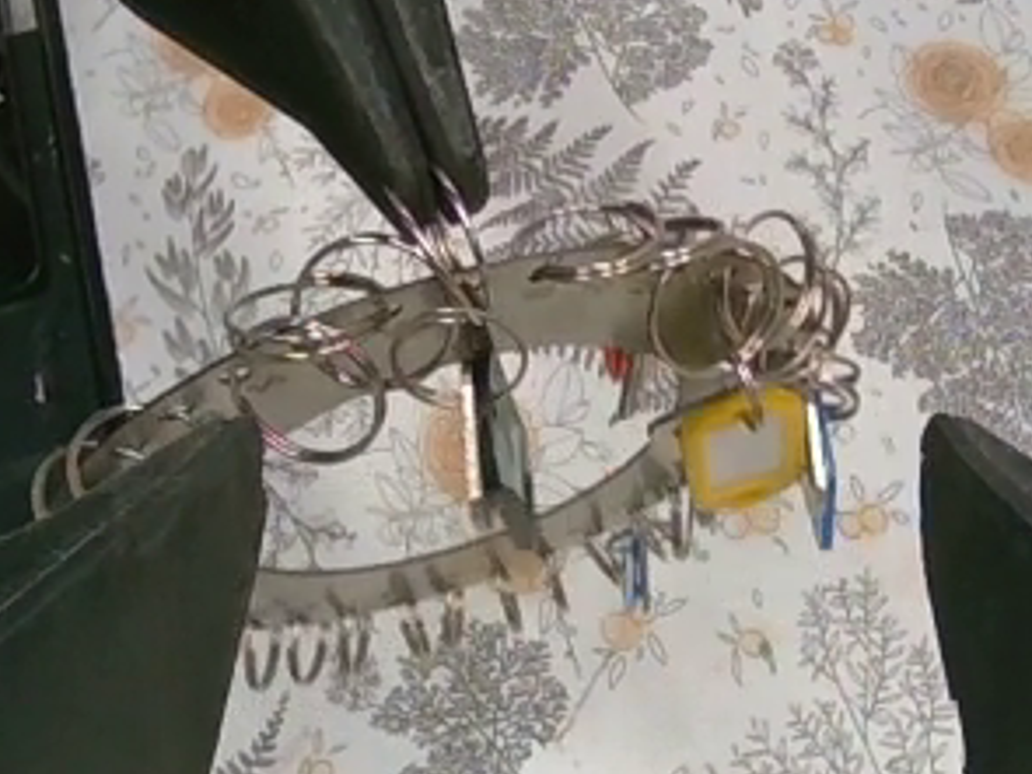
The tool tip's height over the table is 300 mm.
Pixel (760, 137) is 0 mm above the table.
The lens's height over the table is 439 mm.
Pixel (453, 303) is 278 mm above the table.
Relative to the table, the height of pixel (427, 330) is 276 mm.
